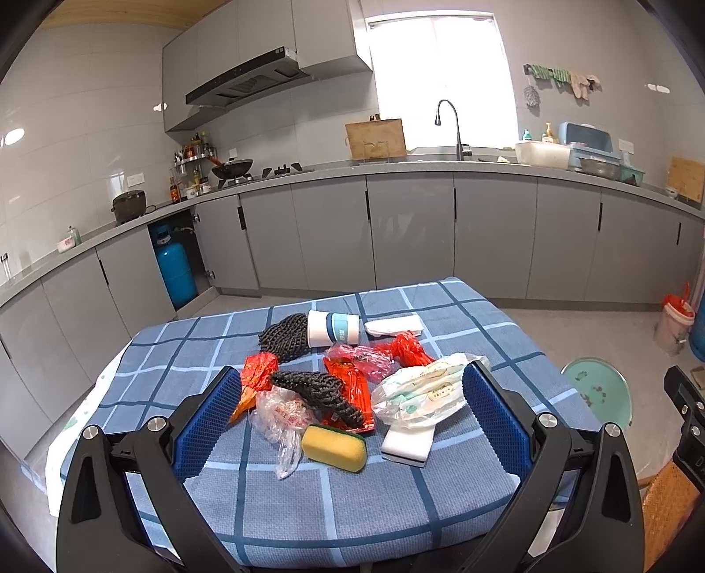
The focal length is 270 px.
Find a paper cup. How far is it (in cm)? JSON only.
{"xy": [329, 329], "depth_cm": 46.6}
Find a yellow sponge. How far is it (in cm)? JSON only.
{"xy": [331, 446], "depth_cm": 25.6}
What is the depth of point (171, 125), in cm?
169.0
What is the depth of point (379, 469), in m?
0.27
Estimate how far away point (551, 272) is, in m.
1.17
